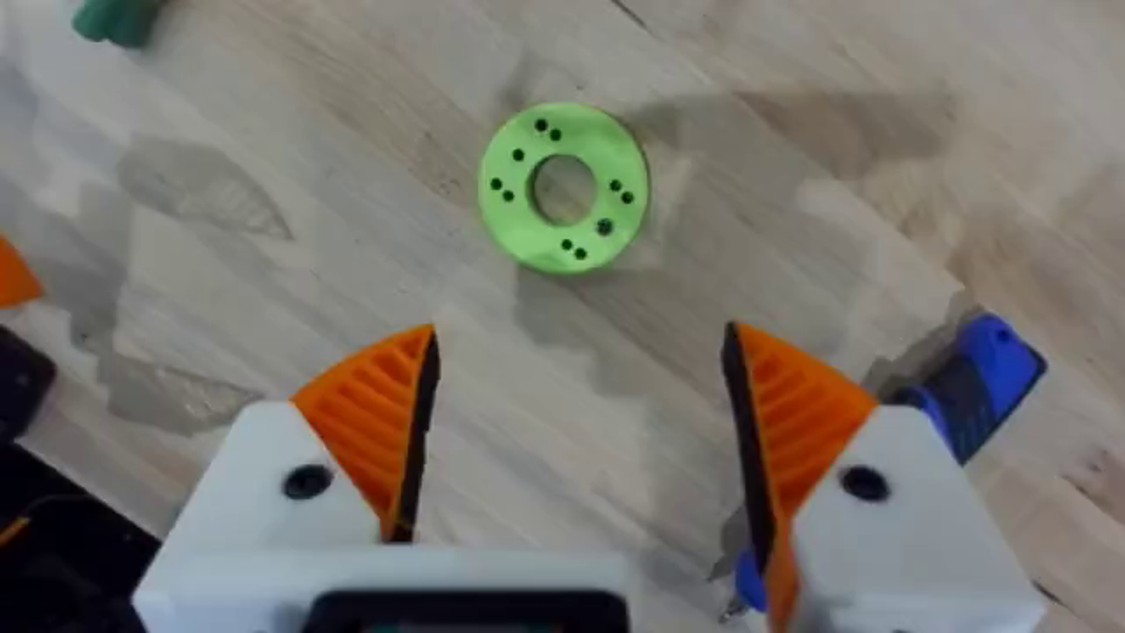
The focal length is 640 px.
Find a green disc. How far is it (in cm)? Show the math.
Pixel: (556, 129)
Endpoints: (563, 104), (563, 273)
Apparent span = 273 - 104 = 169 px
Actual span ~ 8.6 cm
Depth = focal length * actual span / apparent span = 640 * 8.6 / 169 = 32.6 cm
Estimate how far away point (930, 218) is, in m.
0.338
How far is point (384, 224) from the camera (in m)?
0.366
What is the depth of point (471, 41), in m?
0.337
